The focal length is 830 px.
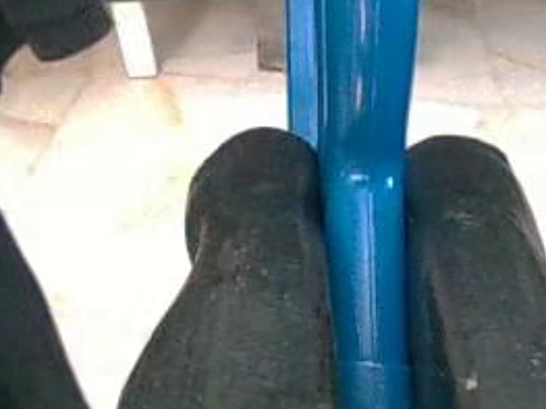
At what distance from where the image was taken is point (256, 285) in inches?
2.74

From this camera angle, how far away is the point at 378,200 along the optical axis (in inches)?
3.18

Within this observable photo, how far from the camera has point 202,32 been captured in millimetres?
1138

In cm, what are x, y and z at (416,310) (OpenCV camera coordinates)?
(1.3, 0.9, 7.5)

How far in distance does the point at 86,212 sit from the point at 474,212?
92.1 cm

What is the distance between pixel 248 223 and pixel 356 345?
0.049ft

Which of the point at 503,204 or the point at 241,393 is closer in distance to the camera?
the point at 241,393

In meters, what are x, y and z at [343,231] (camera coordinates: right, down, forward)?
(0.007, 0.003, 0.081)

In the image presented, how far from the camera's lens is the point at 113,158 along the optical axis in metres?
1.015

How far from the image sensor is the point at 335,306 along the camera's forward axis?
0.079 metres

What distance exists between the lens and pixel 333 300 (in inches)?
3.12

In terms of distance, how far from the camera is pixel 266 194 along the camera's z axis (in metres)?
0.082

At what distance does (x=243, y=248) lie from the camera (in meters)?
0.074

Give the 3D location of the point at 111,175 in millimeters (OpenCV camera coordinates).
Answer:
(-194, -36, 1000)

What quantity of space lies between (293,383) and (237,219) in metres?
0.021

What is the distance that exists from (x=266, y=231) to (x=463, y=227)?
1.8cm

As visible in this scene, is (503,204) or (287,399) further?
(503,204)

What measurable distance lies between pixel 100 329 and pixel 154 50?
38.3 centimetres

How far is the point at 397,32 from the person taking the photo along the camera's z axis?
0.075m
